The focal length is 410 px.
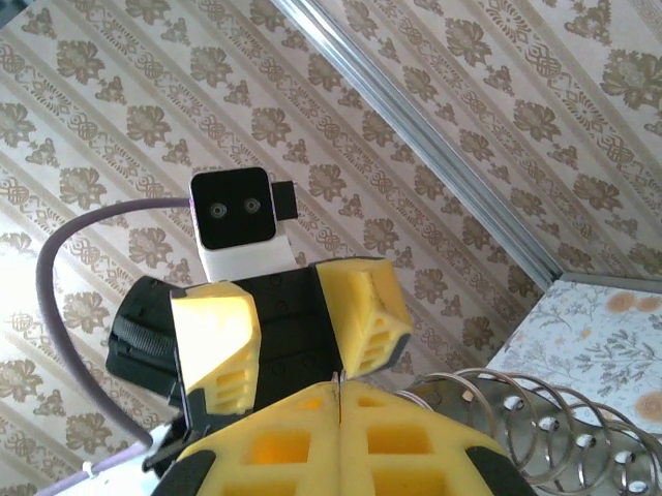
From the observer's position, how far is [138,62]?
2.101 ft

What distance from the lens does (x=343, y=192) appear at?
2.362 ft

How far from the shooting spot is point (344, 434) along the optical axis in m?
0.068

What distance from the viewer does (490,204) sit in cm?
74.9

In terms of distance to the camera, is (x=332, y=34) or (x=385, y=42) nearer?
(x=385, y=42)

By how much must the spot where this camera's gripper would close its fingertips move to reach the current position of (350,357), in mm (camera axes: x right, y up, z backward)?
(6, -12, -81)

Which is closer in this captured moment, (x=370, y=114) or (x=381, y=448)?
(x=381, y=448)

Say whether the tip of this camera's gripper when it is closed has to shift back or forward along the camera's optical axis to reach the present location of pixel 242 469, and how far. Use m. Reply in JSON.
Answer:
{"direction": "back", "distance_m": 0.034}

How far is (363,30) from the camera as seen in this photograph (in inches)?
25.01

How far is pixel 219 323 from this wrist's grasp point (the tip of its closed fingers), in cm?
5.7

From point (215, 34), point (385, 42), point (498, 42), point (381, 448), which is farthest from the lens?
point (215, 34)

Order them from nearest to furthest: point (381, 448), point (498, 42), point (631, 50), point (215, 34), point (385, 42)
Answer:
point (381, 448) < point (631, 50) < point (498, 42) < point (385, 42) < point (215, 34)

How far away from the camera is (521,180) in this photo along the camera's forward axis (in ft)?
2.134

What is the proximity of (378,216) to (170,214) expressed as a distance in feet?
1.168

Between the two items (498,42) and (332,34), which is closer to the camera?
(498,42)

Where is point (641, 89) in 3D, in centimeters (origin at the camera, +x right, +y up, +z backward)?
(30.4, 15.6, -39.4)

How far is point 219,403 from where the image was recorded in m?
0.149

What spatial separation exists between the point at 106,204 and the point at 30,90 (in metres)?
0.199

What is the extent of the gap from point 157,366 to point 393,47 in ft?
1.842

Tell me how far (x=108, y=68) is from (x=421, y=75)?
49.3cm

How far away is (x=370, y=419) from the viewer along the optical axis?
0.072 m

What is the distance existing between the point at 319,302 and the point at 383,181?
0.552 meters

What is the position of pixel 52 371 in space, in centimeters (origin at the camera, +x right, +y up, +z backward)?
(-44.4, -19.5, -62.8)

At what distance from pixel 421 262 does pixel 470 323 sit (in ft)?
0.515

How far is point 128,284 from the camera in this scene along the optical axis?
0.649 meters

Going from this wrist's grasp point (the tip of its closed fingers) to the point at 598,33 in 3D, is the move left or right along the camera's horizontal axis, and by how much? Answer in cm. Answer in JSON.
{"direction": "right", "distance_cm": 25.2}

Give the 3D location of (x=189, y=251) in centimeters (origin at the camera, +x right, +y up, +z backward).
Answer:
(-23.9, -0.7, -66.8)
